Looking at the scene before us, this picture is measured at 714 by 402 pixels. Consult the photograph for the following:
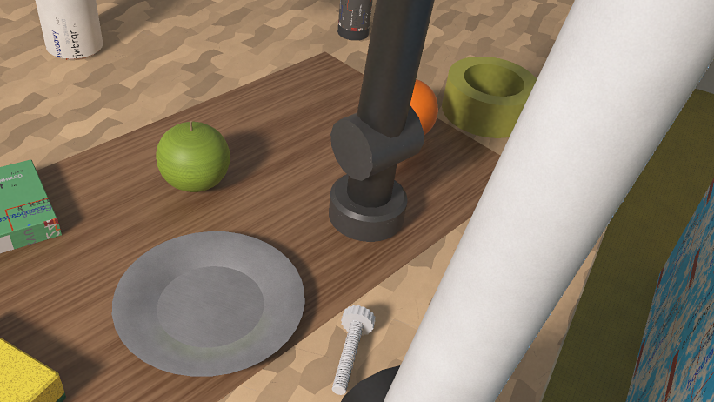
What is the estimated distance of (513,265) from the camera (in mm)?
282

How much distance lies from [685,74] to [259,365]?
0.433 meters

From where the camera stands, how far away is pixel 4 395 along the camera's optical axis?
496mm

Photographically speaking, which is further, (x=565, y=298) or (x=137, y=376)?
(x=565, y=298)

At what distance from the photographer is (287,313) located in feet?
1.974

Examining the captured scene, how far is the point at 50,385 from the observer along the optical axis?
51.0 centimetres

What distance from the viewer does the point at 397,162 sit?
0.650 metres

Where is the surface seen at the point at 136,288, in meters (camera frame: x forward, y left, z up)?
(0.608, 0.194, -0.077)

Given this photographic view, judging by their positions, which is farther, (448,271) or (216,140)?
(216,140)

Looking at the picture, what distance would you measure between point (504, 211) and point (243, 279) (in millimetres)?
403

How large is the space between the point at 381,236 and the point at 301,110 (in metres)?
0.245

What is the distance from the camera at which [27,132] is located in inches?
30.54

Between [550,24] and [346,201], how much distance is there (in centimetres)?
60.1

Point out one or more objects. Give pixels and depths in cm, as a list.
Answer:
- plate (208, 304): 61.2 cm
- bolt (356, 329): 58.8 cm

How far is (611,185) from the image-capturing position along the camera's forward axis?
25.4cm

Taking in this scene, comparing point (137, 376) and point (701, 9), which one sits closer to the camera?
point (701, 9)

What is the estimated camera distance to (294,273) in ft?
2.082

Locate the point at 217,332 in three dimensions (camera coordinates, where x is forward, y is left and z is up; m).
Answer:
(0.590, 0.119, -0.113)
